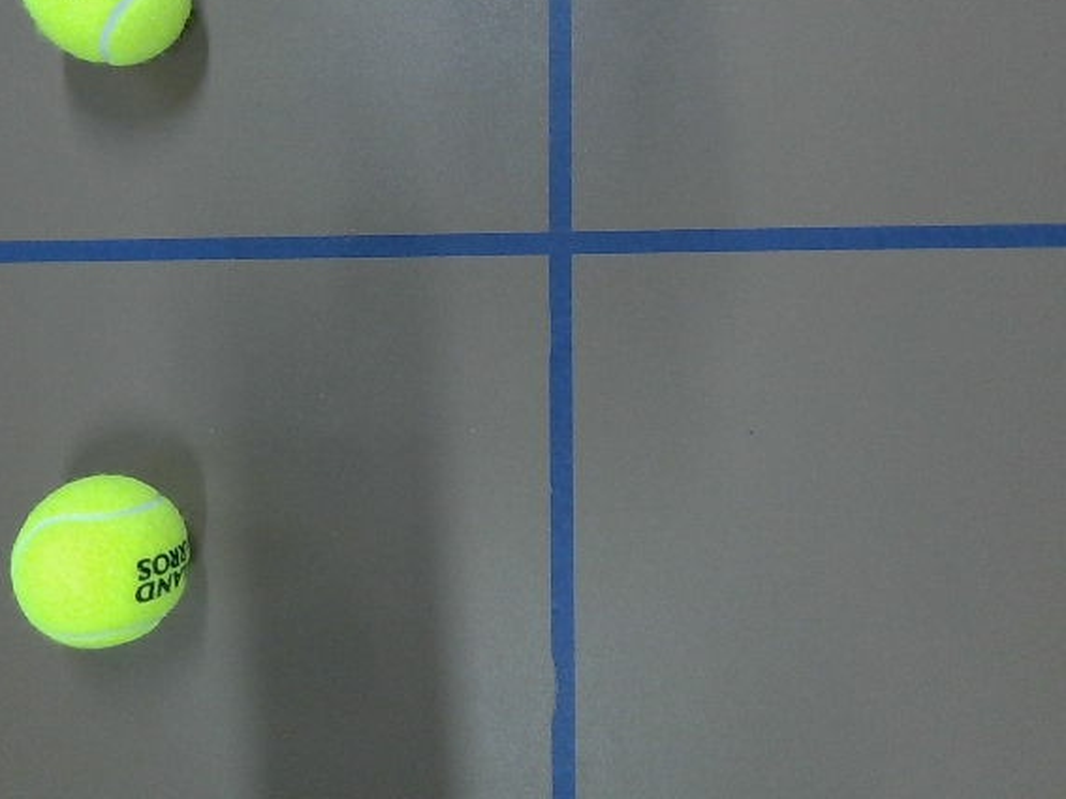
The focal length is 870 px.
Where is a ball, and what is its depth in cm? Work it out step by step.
Location: (98, 563)
Edge pixels: (79, 479), (120, 641)
Span in the image = √((120 - 79)² + (641 - 479)²) = 167 px
Physical span ≈ 6.6 cm
Distance = focal length · physical span / span in the image = 870 · 6.6 / 167 = 34.4 cm
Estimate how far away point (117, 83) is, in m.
0.405
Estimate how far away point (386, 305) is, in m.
0.392
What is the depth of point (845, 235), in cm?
37.9
